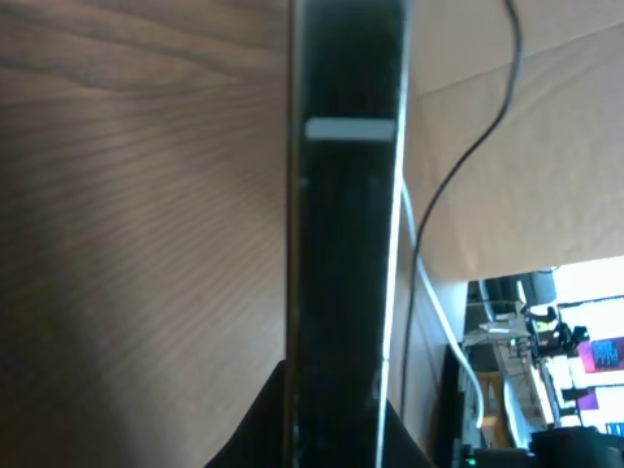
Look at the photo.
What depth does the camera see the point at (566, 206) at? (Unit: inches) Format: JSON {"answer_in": 31.5}
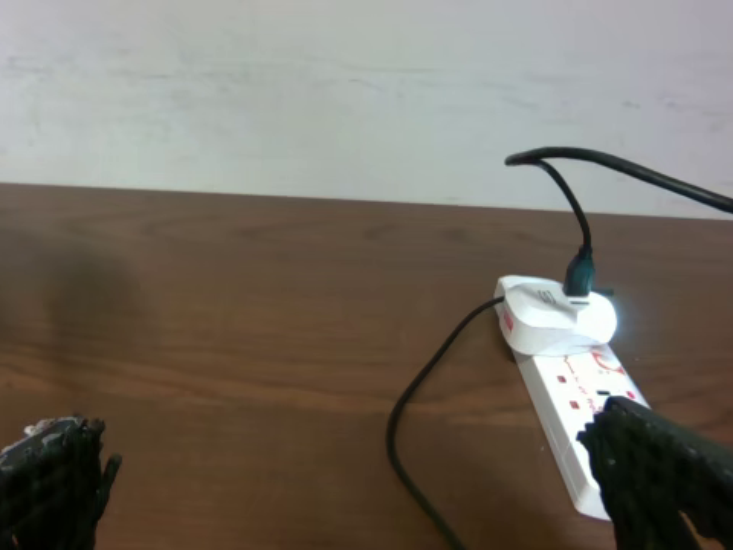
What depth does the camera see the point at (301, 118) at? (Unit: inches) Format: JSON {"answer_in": 21.7}
